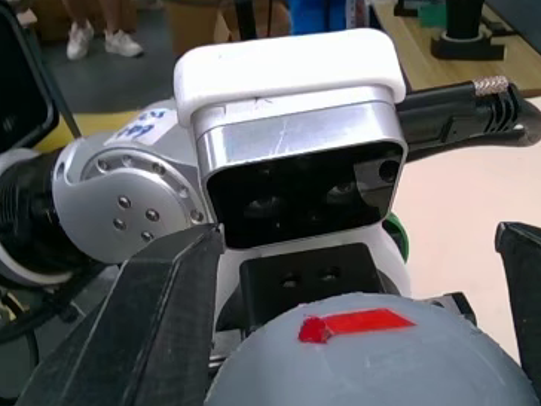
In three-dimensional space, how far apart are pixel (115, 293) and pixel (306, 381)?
Straight line: 2.8 centimeters.
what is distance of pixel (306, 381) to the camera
7.9 centimeters, roughly.
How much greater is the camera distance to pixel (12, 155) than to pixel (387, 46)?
Roughly 16.2 centimeters farther from the camera.
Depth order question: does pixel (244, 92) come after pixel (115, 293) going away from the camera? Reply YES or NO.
YES.
